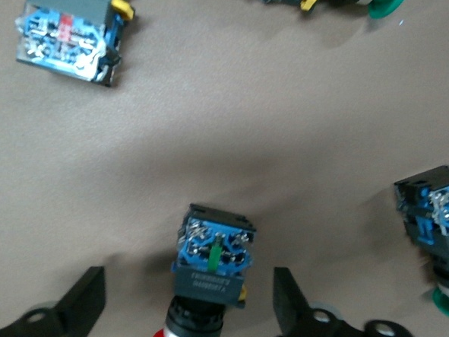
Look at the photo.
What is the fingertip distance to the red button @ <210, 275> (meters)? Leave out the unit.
0.029

